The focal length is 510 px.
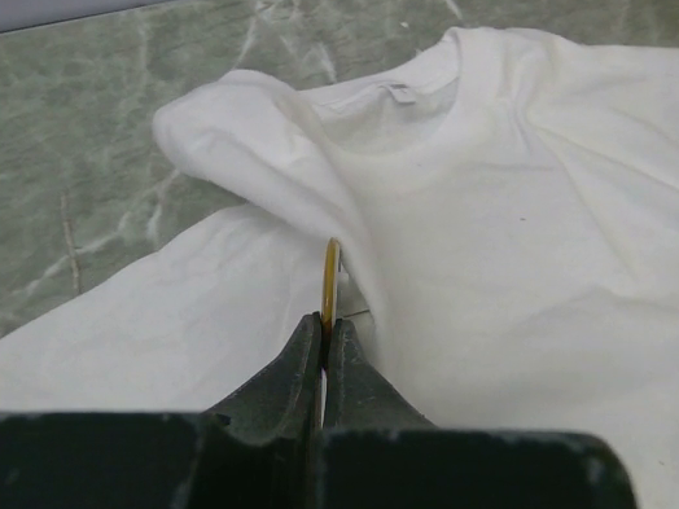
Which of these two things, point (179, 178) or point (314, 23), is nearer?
point (179, 178)

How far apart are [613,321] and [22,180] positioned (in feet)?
1.052

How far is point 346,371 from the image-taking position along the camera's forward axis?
0.330ft

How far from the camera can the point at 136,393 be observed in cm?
23.3

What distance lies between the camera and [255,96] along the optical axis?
0.230 metres

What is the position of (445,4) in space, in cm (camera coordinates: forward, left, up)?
(34.3, -7.1, 16.8)

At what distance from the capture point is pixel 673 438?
0.767 feet

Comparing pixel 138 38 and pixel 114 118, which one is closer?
pixel 114 118

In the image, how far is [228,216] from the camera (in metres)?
0.260

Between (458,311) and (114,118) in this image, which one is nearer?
(458,311)

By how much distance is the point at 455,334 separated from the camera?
25.1 cm

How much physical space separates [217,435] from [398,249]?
0.769 ft

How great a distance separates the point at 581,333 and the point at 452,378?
0.235 feet

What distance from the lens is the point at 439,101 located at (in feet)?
1.016

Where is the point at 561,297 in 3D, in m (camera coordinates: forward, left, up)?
(0.260, -0.116, -0.022)

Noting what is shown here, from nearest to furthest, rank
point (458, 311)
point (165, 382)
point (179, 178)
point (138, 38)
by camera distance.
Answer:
point (165, 382)
point (458, 311)
point (179, 178)
point (138, 38)

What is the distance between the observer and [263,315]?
0.236m

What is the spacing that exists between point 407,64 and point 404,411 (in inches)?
11.00

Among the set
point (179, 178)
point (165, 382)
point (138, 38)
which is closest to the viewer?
point (165, 382)

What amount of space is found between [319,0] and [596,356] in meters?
0.276

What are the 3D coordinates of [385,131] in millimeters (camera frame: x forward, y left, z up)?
(299, -27, 72)

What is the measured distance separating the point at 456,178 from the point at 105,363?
20.7cm

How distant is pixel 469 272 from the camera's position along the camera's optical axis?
0.266 metres
